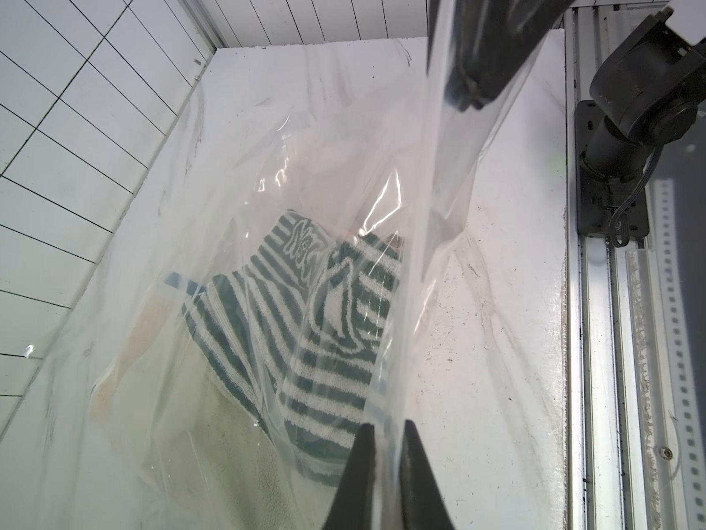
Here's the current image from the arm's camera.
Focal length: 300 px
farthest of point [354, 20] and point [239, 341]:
Point [354, 20]
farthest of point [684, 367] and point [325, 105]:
Point [325, 105]
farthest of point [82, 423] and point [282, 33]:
Point [282, 33]
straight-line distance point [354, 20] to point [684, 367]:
68.7 cm
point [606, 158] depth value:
31.2 cm
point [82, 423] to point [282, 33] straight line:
70.9 cm
